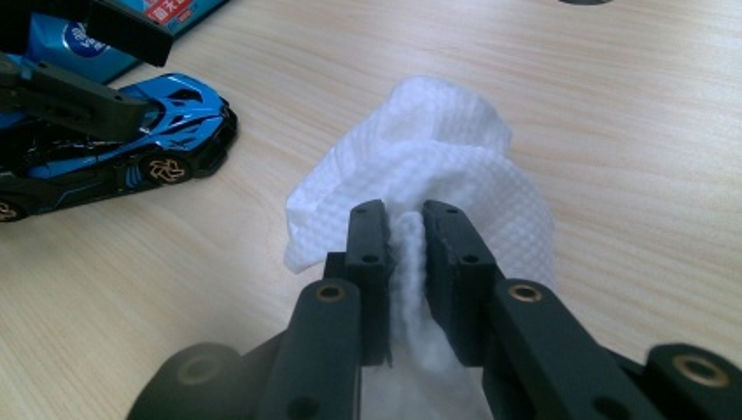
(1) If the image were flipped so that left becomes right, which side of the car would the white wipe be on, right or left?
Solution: left
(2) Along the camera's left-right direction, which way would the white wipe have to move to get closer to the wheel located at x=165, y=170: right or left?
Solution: left
